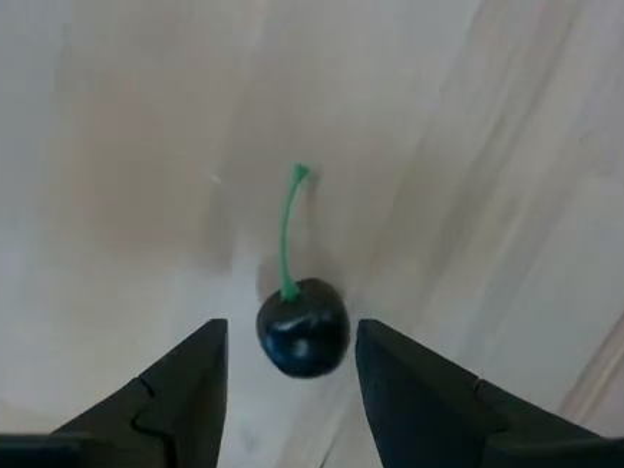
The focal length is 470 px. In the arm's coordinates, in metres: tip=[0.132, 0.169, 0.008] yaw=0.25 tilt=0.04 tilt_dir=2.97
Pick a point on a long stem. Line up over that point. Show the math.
Long stem: pixel (301, 171)
Where the gripper would land: (301, 337)
Offset right in the image ≈ 0.000 m
Offset up in the image ≈ 0.037 m
Image right, in the arm's axes = (cos(yaw), sin(yaw)) = (cos(0.25), sin(0.25)) = (0.969, 0.247)
Image up, in the arm's axes = (-sin(yaw), cos(yaw)) = (-0.247, 0.969)
Move = offset right × image right + offset up × image up = 0.000 × (0.969, 0.247) + 0.037 × (-0.247, 0.969) = (-0.009, 0.036) m
Goal = tip + move = (0.132, 0.169) + (-0.009, 0.036) = (0.123, 0.205) m
Length of the move = √((-0.009)² + 0.036²) = 0.037 m
Lined up before the move (within 0.02 m)? 0.037 ≥ 0.02, so no
